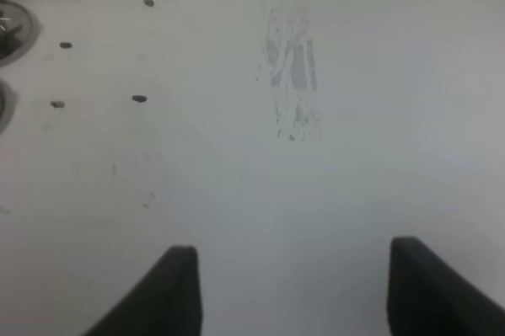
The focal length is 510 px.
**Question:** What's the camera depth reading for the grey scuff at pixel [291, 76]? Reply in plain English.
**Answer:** The grey scuff at pixel [291, 76] has a depth from the camera of 47.9 centimetres.

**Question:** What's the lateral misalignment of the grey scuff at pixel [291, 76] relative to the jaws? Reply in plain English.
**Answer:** The left/right displacement of the grey scuff at pixel [291, 76] relative to the tool tip is 1.9 centimetres to the right.

